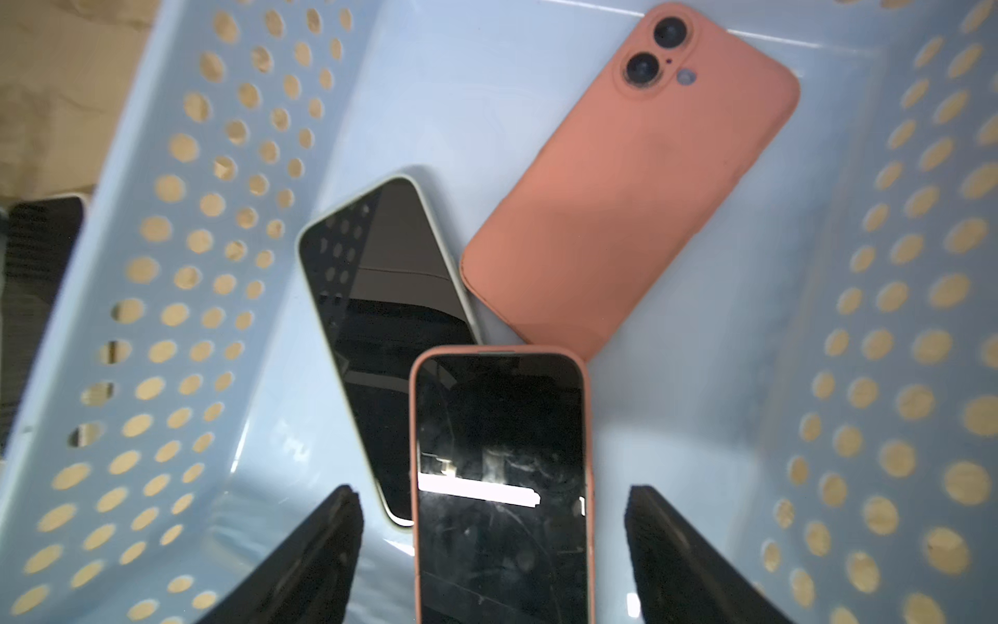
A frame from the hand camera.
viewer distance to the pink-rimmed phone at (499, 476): 15cm
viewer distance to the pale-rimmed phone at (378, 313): 17cm
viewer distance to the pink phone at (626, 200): 15cm
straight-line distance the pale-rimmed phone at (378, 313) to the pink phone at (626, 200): 13cm
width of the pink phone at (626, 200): 7cm
